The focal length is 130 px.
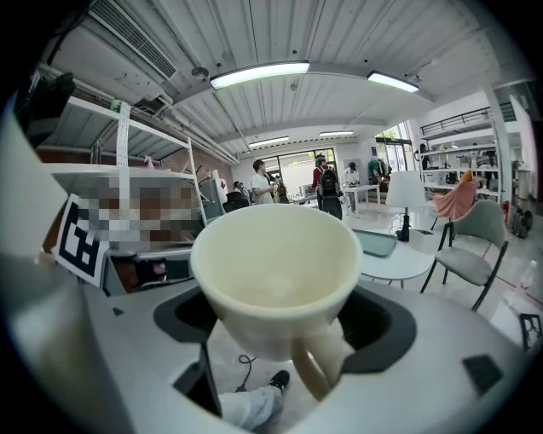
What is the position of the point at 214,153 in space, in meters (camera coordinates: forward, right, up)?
(3.461, -1.722, 1.909)

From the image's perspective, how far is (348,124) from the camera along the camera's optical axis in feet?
9.893

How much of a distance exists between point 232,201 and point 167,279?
2097 mm

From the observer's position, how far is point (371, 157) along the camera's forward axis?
4.442 m

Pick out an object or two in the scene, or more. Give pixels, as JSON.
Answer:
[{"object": "cup", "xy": [276, 271]}]

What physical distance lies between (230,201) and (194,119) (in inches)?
81.94

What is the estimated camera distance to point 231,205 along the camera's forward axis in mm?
2162

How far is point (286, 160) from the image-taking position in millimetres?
4740

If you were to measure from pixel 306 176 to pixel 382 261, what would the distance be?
15.965ft

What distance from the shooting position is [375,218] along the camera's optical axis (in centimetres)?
258.1

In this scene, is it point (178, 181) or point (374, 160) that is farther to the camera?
point (374, 160)

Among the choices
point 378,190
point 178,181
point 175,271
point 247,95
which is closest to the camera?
point 175,271

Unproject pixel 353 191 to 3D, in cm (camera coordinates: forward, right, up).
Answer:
(280.0, 200.0, 62.3)

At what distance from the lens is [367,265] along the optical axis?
44.2cm

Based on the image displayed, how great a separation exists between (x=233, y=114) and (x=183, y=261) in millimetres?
3319

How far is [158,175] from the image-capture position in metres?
0.997

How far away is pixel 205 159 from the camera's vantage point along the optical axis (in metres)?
3.190

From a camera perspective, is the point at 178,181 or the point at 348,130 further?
the point at 348,130
